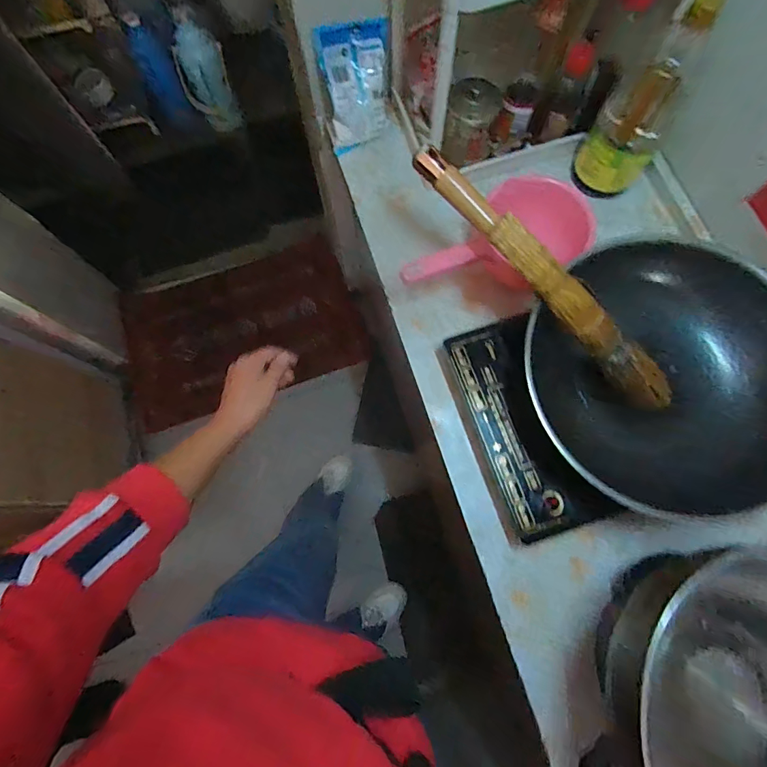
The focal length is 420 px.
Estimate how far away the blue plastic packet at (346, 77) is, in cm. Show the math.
Opposite edges: (347, 22), (365, 142)
Actual span ≈ 19.1 cm
Span in pixels = sqrt((365 - 347)^2 + (142 - 22)^2) = 121 px
Depth = focal length * actual span / span in pixels = 420 * 19.1 / 121 = 66.3 cm
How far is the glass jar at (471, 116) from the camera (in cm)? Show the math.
Opposite edges: (477, 77), (463, 167)
Actual span ≈ 13.4 cm
Span in pixels = sqrt((477 - 463)^2 + (167 - 77)^2) = 91 px
Depth = focal length * actual span / span in pixels = 420 * 13.4 / 91 = 61.8 cm
